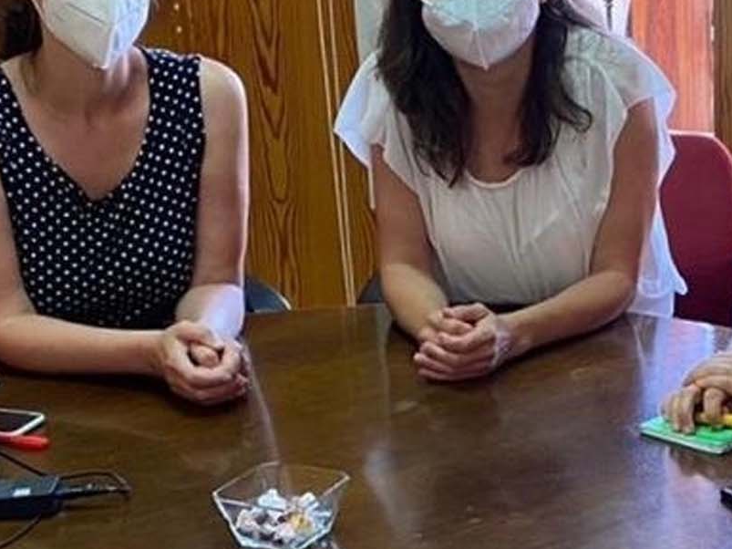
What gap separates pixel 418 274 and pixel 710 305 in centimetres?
53

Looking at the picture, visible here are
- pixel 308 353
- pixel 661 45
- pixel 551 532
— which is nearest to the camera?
pixel 551 532

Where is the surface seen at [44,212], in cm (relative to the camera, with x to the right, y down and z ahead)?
(-44, -8, 223)

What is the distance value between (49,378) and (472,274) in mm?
613

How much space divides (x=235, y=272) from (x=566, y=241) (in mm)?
474

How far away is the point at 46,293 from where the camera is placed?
2.24m

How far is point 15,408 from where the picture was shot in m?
1.96

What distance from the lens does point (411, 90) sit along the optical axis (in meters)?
2.28

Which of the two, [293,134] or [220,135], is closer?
[220,135]

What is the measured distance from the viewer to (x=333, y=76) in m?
3.50

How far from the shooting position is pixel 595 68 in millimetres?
2235

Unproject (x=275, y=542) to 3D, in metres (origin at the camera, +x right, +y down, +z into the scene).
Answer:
(-0.08, 0.25, 1.52)

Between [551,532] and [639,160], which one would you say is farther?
[639,160]

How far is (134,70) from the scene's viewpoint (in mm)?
2303

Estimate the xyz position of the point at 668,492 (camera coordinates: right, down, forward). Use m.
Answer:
(0.30, 0.21, 1.58)

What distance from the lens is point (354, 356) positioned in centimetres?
205

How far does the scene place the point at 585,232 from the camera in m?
2.24

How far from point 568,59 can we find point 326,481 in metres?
0.87

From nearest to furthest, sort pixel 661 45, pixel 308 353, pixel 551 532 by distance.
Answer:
pixel 551 532 → pixel 308 353 → pixel 661 45

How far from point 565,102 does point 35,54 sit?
2.46 feet

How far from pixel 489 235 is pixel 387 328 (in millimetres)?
224

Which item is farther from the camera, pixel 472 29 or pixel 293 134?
pixel 293 134

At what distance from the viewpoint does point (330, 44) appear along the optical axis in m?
3.47
